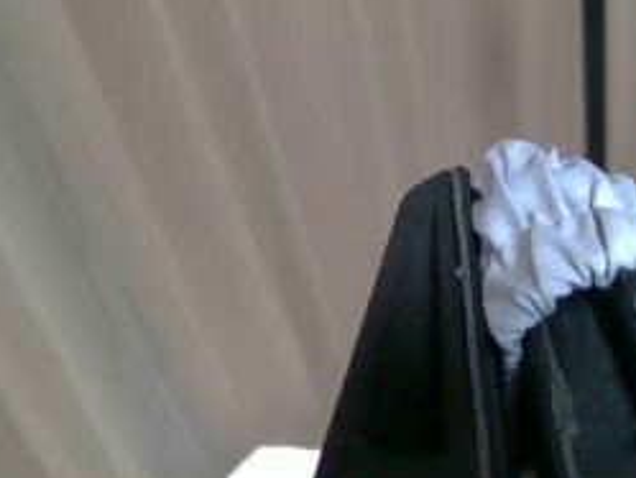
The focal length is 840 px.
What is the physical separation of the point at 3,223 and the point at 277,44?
1.057 feet

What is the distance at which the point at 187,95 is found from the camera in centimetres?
84.2

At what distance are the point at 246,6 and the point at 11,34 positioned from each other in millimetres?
224

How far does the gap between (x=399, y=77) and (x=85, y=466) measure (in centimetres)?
57.1

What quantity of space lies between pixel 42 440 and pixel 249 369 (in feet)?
0.81

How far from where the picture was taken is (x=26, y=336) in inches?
33.85

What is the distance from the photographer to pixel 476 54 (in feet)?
3.34

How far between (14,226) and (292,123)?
312 millimetres

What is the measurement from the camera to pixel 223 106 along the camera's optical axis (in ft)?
2.88

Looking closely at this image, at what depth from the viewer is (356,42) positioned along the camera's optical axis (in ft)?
3.00

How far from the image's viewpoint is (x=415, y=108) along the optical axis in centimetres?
101.3

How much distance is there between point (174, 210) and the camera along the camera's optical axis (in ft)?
3.00

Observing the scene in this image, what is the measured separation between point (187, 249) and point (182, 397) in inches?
7.82

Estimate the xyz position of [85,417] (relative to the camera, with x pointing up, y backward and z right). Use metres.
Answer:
(-0.190, -0.922, -0.243)

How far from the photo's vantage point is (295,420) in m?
1.13

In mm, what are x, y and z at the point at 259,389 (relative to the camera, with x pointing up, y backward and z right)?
(-192, -1083, -72)

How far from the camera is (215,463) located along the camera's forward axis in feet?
3.62

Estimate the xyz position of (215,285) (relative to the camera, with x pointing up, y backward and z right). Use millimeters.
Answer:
(-52, -977, -113)
